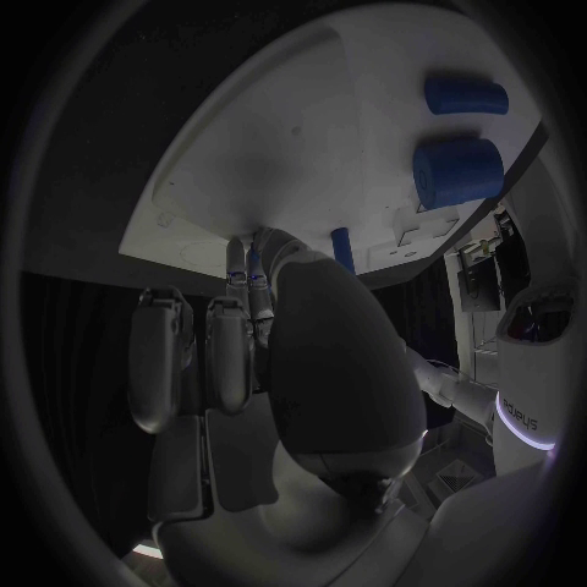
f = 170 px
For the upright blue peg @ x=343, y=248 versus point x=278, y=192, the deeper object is the upright blue peg @ x=343, y=248.
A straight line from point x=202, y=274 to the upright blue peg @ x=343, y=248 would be 20.6 cm long.
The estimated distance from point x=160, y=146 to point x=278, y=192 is 7.3 cm.
